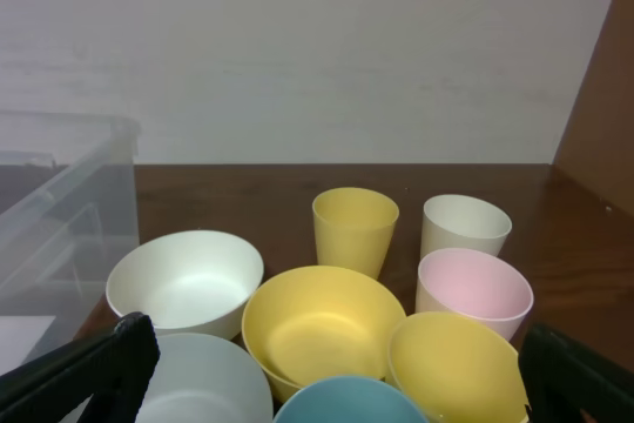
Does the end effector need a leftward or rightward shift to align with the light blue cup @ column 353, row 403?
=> Right, as far as I can tell.
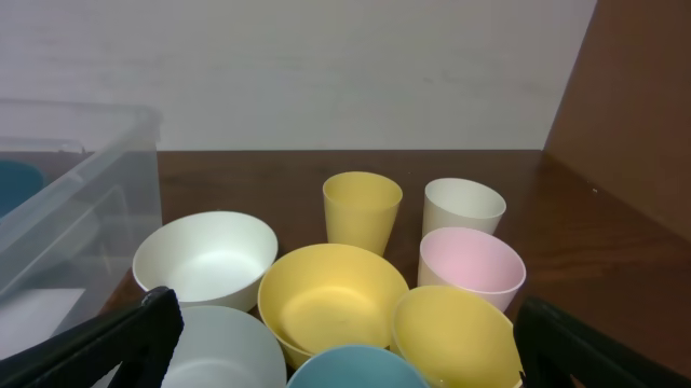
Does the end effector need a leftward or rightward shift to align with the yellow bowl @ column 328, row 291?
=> Left, as far as I can tell.
